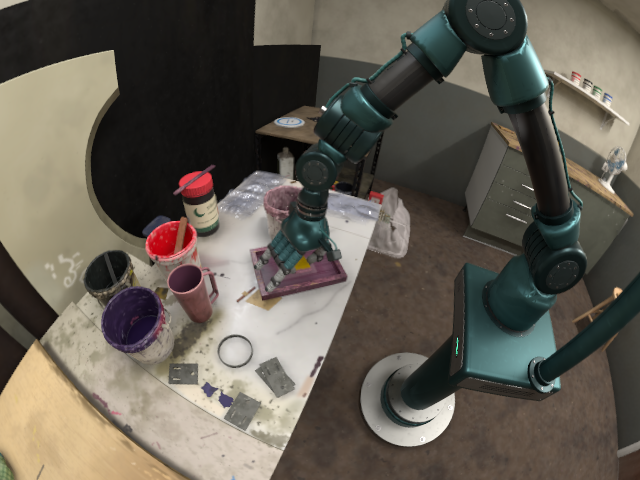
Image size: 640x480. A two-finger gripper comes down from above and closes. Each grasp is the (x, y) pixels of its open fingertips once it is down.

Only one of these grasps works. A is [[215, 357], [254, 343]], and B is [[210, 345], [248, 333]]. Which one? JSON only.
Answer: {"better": "A", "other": "slips"}

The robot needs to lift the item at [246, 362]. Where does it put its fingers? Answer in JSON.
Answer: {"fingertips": [[216, 358], [254, 343]]}

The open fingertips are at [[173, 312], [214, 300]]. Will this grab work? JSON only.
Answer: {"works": false, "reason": "slips"}

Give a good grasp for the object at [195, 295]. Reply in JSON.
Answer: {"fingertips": [[175, 307], [212, 286]]}

